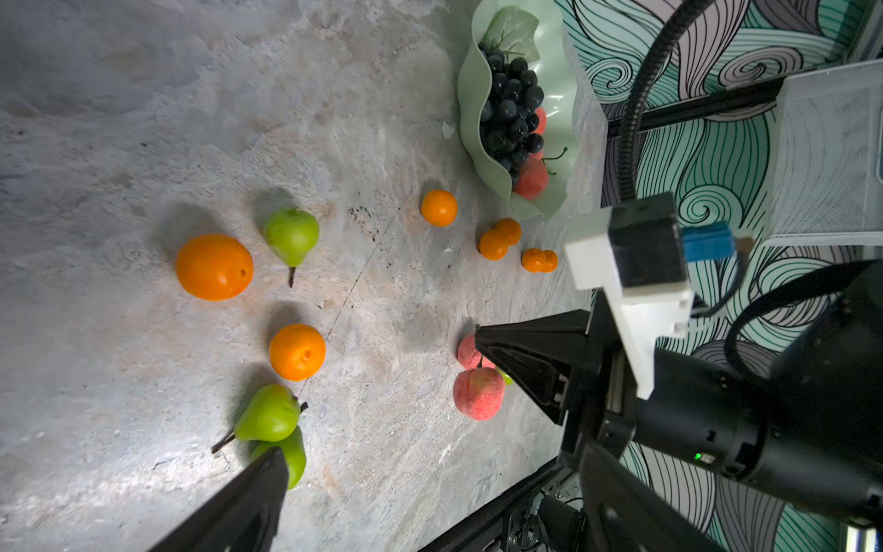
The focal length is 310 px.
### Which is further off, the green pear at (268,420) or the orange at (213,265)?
the green pear

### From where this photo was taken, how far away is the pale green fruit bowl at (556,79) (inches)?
Maybe 15.1in.

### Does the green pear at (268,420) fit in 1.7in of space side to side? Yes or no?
yes

